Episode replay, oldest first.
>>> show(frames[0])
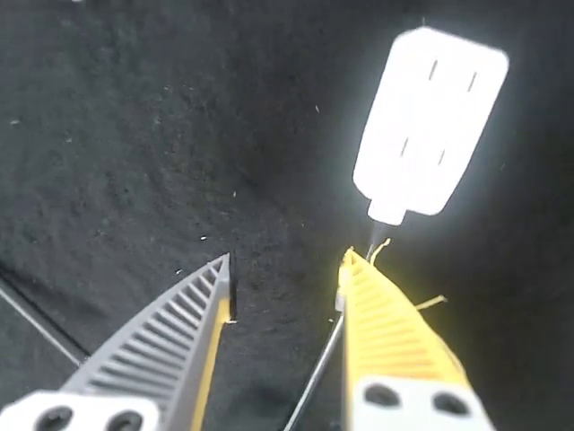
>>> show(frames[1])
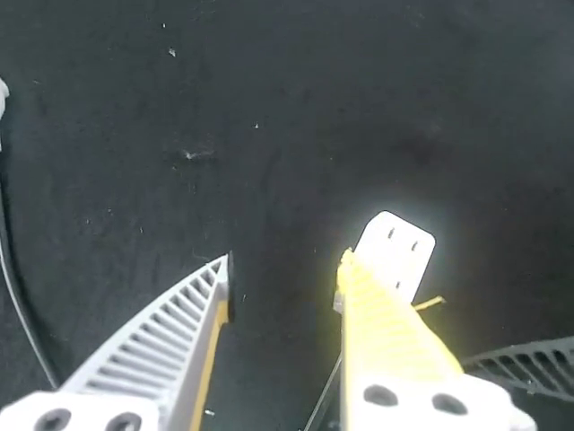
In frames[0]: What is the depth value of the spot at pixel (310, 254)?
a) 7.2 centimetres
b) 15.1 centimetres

b

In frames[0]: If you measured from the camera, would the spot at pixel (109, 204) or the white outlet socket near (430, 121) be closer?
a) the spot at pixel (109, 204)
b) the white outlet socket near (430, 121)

b

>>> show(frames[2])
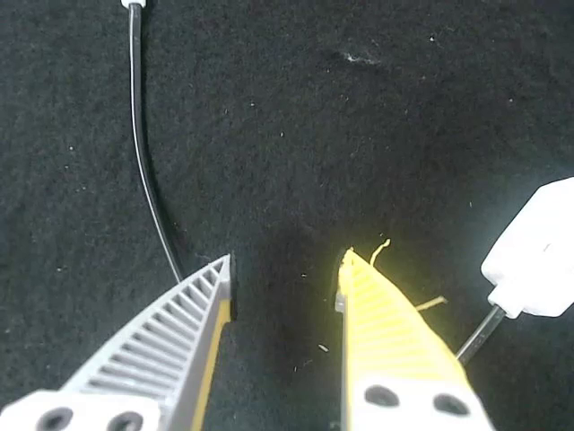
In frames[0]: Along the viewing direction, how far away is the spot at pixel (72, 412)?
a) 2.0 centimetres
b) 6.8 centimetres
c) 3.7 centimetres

b

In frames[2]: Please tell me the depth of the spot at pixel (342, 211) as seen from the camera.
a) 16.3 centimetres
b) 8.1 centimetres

a

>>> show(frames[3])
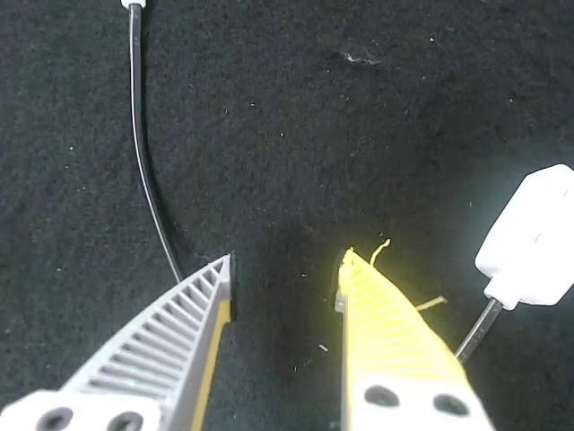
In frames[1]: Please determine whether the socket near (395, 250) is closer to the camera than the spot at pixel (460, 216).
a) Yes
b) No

a

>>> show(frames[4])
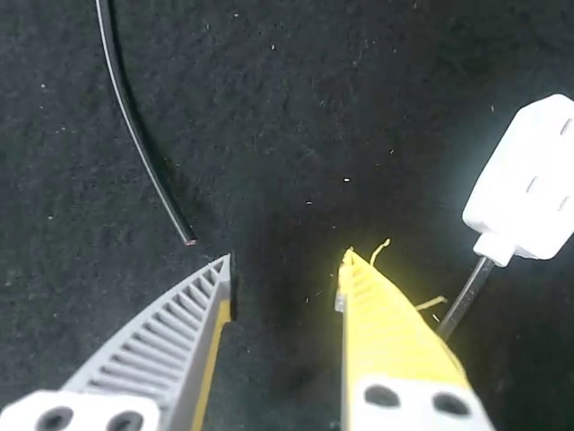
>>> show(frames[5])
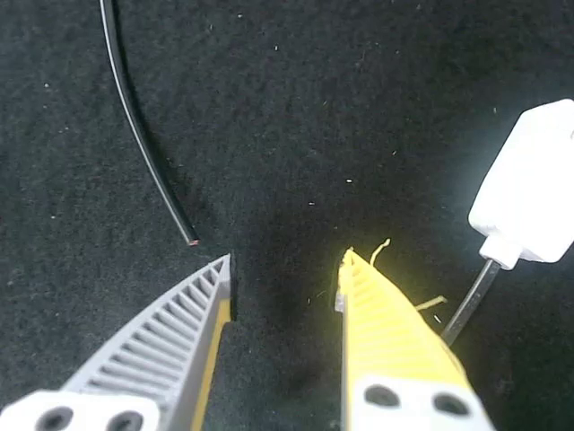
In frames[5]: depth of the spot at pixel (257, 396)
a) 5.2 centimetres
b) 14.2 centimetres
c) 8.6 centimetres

b

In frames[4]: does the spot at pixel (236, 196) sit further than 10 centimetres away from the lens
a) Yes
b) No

a

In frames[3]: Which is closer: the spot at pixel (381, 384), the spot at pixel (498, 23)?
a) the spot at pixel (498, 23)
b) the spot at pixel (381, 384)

b

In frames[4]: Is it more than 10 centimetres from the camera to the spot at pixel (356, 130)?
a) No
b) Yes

b

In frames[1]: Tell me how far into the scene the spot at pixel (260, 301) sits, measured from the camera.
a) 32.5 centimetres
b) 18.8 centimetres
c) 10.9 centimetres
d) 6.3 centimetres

b

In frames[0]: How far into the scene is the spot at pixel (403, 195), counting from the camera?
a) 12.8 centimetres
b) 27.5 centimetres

a

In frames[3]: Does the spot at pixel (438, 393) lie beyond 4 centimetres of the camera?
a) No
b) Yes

b

